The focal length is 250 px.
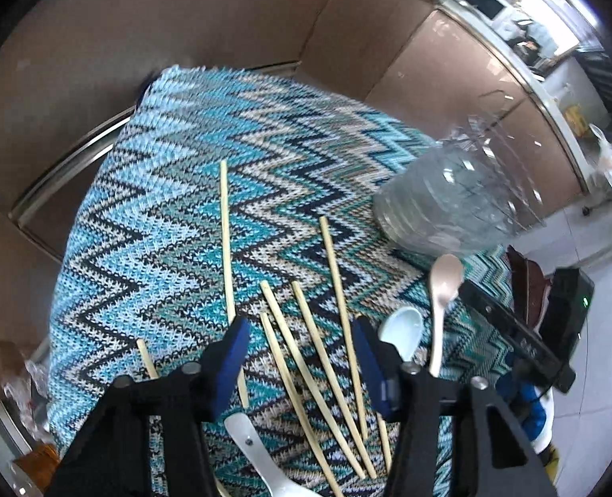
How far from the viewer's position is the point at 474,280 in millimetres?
272

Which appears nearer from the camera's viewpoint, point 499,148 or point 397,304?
point 499,148

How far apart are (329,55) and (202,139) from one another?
1.546ft

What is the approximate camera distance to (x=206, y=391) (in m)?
0.068

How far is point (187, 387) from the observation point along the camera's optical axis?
0.212ft

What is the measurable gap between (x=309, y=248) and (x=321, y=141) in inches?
4.97

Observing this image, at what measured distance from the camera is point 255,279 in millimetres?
173

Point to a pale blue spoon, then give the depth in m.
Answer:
(402, 331), 0.181 m

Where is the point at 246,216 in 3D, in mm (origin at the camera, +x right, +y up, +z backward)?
(-46, 25, -187)

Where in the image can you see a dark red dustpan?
(525, 283)

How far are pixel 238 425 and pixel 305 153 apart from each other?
0.242 metres

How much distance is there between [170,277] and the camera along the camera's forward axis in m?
0.151

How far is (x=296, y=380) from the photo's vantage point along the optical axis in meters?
0.157

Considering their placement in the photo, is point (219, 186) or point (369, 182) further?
point (369, 182)

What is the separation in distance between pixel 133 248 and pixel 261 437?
6.41 inches

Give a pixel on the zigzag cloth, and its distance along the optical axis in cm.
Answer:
[165, 187], 17.0 cm

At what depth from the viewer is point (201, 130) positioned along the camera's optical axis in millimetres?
200

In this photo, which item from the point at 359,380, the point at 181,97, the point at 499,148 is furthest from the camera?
the point at 181,97

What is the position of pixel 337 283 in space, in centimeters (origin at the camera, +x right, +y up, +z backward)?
(2.5, -2.7, -19.0)

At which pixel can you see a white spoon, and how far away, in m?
(265,458), 0.118 m

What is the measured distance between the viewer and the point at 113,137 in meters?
0.219
